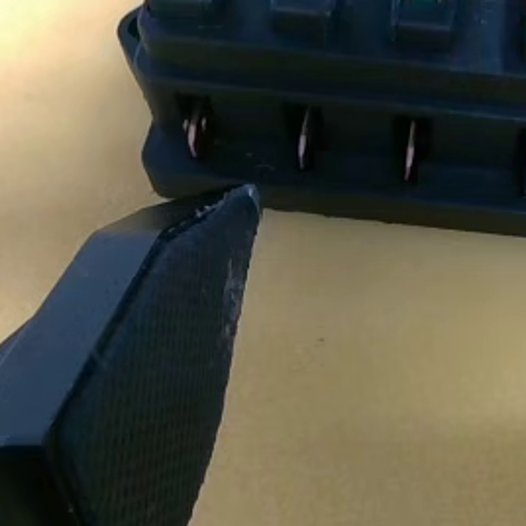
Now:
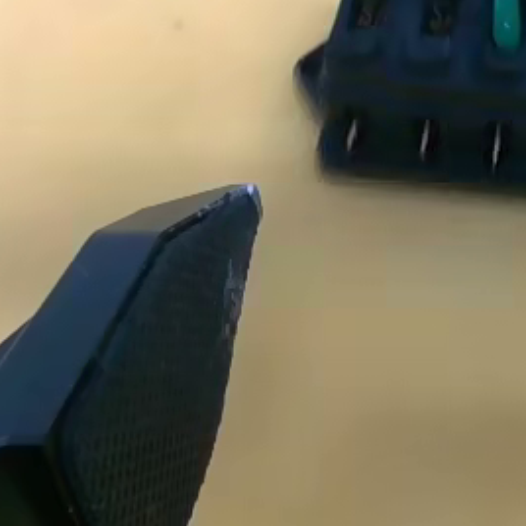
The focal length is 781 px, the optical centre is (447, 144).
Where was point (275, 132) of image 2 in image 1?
[88, 119]
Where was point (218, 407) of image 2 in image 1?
on the gripper
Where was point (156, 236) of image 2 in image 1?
on the gripper
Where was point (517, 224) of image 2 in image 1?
[440, 257]
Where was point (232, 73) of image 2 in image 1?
[28, 31]
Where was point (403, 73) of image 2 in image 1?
[264, 37]
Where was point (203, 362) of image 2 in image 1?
on the gripper
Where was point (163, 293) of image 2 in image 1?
on the gripper
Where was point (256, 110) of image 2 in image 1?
[60, 87]
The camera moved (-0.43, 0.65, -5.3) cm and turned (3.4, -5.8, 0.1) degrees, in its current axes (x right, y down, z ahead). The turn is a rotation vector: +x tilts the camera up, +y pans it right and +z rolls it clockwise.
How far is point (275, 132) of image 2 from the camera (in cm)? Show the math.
Match in image 1: (88, 119)
Lens distortion: small
Without the rotation = (88, 119) rotated by (-3.4, 5.8, -0.1) degrees = (180, 166)
Shift in x = 180 - 275 = -95 px
Pixels from centre = 180 - 447 = -267 px
Depth = (focal length * move right - pixels from centre * move ahead) / shift = (781 * (-0.43) - (-267) * (-5.3)) / (-95) = (-335.83 - 1415.1) / (-95) = -1750.93 / (-95) = 18.4 cm
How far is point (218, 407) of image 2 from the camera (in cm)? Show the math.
Match in image 1: it moves with the camera, so can't triangulate
Depth ≈ 8.5 cm
